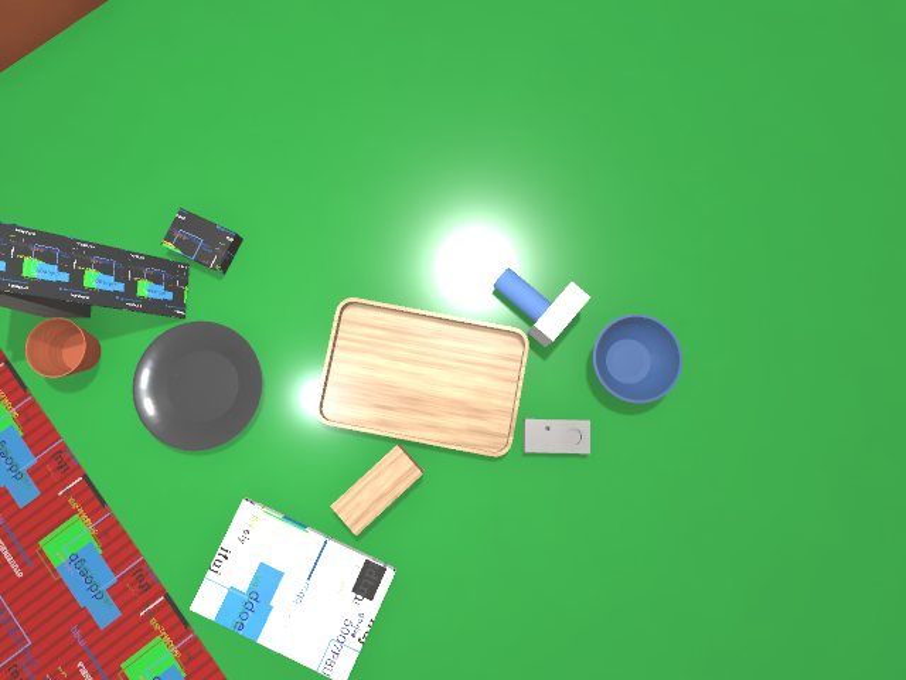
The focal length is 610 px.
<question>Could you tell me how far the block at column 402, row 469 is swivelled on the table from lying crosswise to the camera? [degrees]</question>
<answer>43°.</answer>
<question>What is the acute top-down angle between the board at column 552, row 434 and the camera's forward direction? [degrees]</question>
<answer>89°.</answer>
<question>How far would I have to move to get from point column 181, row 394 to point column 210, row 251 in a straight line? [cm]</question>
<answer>17 cm.</answer>
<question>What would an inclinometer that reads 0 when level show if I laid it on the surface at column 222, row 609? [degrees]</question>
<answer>0°.</answer>
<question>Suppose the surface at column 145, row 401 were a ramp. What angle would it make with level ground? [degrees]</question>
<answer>26°.</answer>
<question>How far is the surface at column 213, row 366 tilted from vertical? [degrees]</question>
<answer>90°.</answer>
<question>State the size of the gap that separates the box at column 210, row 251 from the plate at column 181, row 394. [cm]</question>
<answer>6 cm.</answer>
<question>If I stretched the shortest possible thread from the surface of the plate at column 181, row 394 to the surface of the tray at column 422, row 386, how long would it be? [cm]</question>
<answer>6 cm.</answer>
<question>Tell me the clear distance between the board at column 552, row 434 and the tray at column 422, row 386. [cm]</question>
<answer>1 cm.</answer>
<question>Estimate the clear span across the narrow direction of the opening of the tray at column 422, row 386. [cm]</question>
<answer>14 cm.</answer>
